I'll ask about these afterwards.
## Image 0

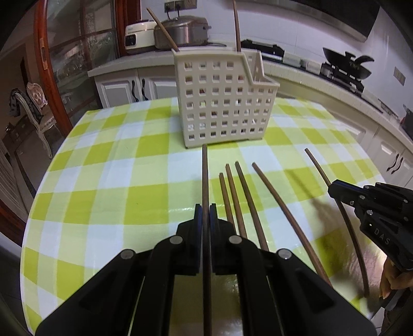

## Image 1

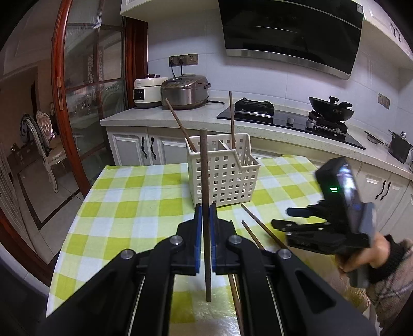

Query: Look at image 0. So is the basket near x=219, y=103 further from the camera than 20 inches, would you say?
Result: no
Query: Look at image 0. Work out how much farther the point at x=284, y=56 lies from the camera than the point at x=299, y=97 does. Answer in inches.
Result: 10.7 inches
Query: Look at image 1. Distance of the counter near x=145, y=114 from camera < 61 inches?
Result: yes
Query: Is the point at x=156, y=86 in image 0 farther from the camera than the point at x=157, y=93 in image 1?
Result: no
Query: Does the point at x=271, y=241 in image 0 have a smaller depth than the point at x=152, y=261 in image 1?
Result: no
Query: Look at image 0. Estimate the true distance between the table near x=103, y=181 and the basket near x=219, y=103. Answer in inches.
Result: 8.1 inches
